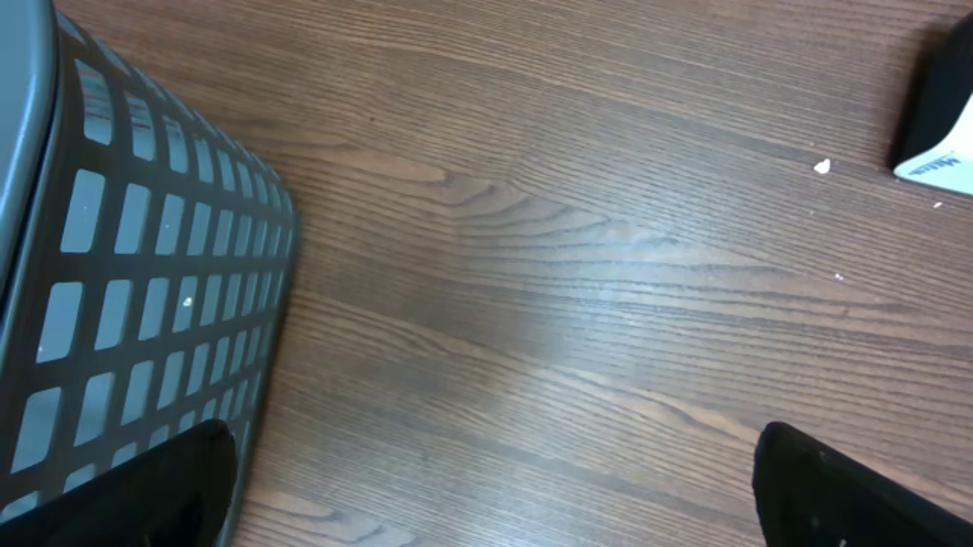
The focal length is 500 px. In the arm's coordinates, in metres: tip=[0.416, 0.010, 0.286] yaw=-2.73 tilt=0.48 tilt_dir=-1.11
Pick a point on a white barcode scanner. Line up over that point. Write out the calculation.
White barcode scanner: pixel (937, 151)
Spot straight below the gripper: (495, 326)
Error right in the image ≈ 0.292 m
Error up in the image ≈ 0.124 m
Image right, in the arm's axes = (cos(yaw), sin(yaw)) = (cos(-2.73), sin(-2.73)) = (-0.916, -0.400)
Image up, in the arm's axes = (-sin(yaw), cos(yaw)) = (0.400, -0.916)
Move = error right · image right + error up · image up = 0.292 · (-0.916, -0.400) + 0.124 · (0.400, -0.916) = (-0.218, -0.230) m
Goal = tip + move = (0.416, 0.010) + (-0.218, -0.230) = (0.198, -0.220) m
Distance to move = √((-0.218)² + (-0.230)²) = 0.317 m
Lined up to begin with (within 0.02 m)? 0.317 ≥ 0.02, so no
